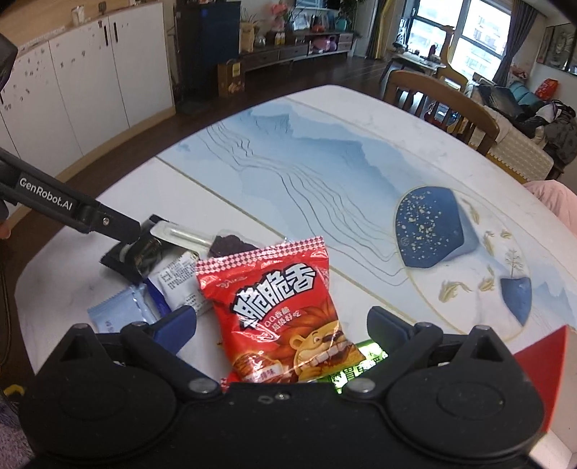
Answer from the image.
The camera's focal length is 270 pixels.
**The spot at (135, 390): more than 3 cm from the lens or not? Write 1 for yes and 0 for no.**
1

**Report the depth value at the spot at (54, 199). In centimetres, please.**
10 cm

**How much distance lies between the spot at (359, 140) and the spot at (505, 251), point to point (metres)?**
0.29 m

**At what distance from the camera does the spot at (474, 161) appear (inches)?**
17 in

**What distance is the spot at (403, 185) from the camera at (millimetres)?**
346 mm

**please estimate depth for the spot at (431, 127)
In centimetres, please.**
49 cm

